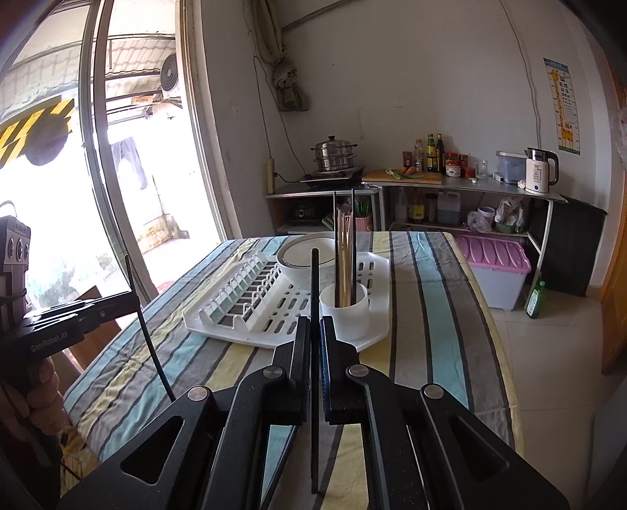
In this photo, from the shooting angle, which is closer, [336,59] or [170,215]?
[336,59]

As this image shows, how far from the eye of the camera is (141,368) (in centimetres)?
32.8

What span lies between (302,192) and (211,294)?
1045 mm

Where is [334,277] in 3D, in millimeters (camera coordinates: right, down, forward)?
(37, 24, 405)

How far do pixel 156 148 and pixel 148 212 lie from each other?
104.1cm

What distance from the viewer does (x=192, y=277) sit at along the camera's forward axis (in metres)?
0.615

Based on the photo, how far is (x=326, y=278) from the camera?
40.4 centimetres

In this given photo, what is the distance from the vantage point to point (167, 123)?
7.267ft

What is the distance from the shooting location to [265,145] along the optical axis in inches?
56.55

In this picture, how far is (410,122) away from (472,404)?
1.617 meters

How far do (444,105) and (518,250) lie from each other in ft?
3.350

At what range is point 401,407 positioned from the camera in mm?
64

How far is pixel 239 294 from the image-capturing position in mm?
491

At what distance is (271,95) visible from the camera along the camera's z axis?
1.393 m

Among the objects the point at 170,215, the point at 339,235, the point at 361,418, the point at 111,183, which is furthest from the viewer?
the point at 170,215

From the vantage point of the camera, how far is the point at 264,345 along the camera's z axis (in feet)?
1.124

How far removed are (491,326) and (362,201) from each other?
1132 millimetres

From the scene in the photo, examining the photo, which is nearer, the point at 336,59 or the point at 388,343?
the point at 388,343

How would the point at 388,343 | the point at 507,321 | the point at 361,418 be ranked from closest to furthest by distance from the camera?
the point at 361,418 → the point at 388,343 → the point at 507,321

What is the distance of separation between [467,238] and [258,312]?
1.441 meters

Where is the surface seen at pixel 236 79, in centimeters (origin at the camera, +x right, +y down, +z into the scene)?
(-45.9, -112.7, 110.7)

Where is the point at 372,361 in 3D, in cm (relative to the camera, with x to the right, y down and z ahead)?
(8.2, 13.4, 30.3)

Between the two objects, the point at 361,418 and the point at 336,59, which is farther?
the point at 336,59
